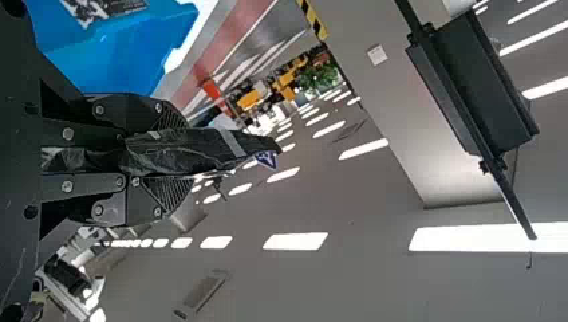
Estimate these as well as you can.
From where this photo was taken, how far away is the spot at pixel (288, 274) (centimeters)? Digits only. 311.8
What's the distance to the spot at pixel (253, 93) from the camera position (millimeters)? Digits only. 8993
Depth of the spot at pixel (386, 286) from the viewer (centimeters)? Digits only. 223.7
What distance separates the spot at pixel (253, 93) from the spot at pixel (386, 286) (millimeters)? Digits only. 7614
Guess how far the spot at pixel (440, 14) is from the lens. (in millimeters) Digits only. 2308
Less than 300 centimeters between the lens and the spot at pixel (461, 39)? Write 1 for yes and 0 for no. 1
